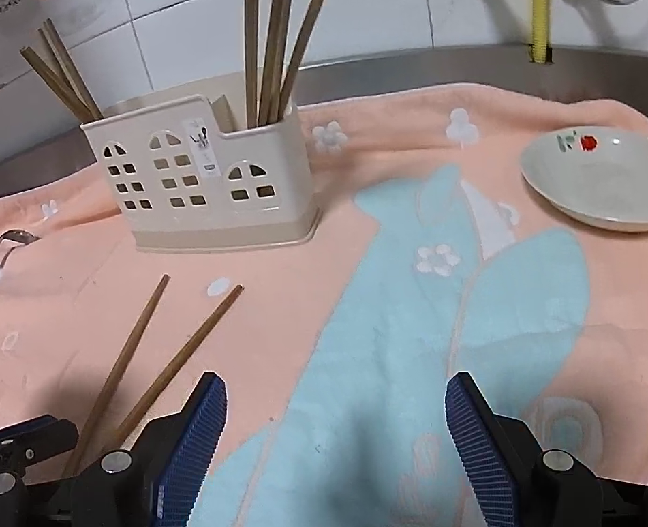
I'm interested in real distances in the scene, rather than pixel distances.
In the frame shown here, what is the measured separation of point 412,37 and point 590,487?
1.479 ft

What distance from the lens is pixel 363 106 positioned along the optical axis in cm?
42.3

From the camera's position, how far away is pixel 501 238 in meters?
0.31

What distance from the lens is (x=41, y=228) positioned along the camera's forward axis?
0.49 meters

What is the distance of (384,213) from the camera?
1.223 ft

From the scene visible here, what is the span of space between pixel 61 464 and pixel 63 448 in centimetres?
4.3

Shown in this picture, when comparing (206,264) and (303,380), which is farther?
(206,264)

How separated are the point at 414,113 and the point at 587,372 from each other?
0.32 meters

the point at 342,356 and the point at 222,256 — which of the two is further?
the point at 222,256

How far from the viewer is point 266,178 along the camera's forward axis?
1.058ft

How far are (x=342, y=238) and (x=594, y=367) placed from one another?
22.2 centimetres

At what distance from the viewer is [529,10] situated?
1.194ft

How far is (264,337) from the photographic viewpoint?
279 mm

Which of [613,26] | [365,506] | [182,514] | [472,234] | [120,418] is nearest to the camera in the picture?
[182,514]

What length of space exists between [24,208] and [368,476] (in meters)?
0.60

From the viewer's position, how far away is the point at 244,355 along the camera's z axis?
0.881 ft

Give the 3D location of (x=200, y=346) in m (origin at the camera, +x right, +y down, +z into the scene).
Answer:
(-0.086, 0.058, 0.281)

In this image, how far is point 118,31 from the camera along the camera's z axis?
1.314 feet

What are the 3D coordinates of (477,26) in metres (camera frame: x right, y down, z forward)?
(0.167, -0.262, 0.387)

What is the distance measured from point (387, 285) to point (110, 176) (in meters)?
0.27

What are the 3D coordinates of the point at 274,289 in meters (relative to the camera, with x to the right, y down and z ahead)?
(-0.037, 0.020, 0.317)

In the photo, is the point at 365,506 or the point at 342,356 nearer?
the point at 365,506

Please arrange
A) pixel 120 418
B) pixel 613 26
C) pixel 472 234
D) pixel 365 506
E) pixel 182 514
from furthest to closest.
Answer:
pixel 613 26, pixel 472 234, pixel 120 418, pixel 365 506, pixel 182 514
